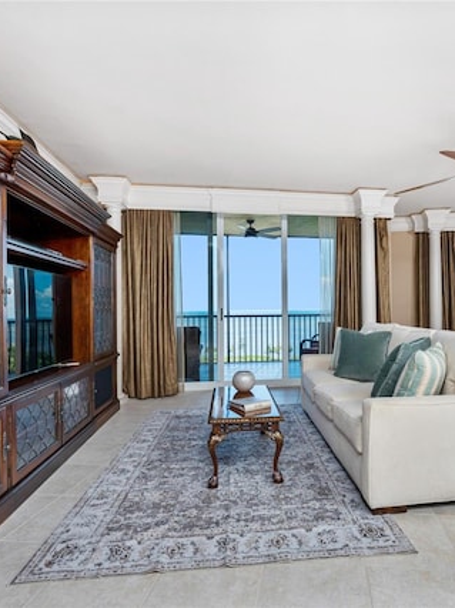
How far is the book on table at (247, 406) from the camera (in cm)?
239.0
